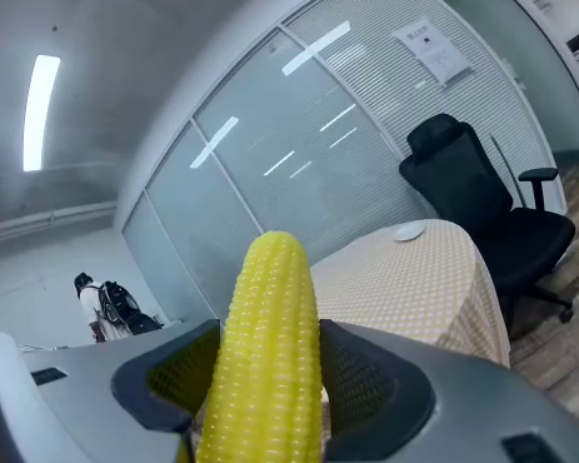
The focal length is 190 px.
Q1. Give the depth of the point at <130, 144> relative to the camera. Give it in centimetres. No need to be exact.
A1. That's 175 cm.

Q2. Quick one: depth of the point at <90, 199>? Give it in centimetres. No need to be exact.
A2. Depth: 197 cm.

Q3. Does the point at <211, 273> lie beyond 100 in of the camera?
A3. Nope.

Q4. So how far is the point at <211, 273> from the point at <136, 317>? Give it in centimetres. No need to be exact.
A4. I'd say 84 cm.

